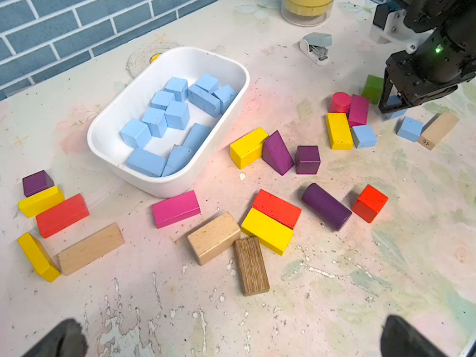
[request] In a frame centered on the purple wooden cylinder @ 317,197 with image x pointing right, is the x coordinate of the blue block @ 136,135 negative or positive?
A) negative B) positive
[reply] A) negative
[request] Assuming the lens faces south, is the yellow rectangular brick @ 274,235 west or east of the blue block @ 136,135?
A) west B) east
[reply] A) west
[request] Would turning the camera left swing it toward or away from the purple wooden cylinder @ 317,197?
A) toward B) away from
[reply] B) away from
